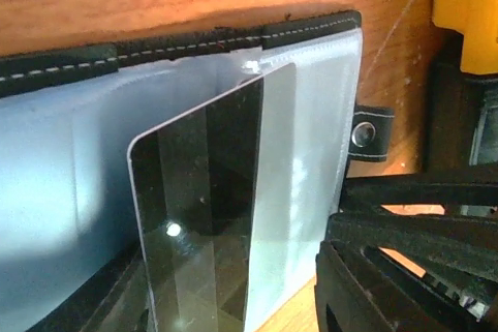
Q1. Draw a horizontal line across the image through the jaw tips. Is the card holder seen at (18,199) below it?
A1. no

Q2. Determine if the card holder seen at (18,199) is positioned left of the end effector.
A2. yes

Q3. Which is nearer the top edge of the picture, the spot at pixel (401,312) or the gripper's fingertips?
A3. the gripper's fingertips

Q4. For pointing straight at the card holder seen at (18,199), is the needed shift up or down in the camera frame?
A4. up

